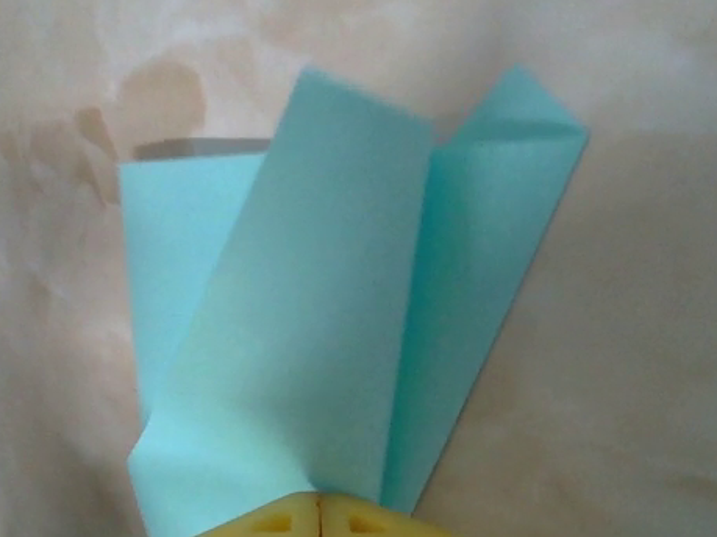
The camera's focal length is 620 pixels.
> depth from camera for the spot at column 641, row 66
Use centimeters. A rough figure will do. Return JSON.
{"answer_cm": 7}
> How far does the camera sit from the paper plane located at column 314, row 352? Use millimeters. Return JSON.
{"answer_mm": 90}
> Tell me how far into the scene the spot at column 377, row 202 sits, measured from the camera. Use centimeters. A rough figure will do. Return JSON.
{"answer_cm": 8}
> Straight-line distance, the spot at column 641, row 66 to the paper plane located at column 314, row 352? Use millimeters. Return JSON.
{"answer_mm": 55}
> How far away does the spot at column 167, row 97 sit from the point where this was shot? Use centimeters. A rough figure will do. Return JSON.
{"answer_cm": 11}
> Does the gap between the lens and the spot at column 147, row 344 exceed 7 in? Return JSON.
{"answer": false}
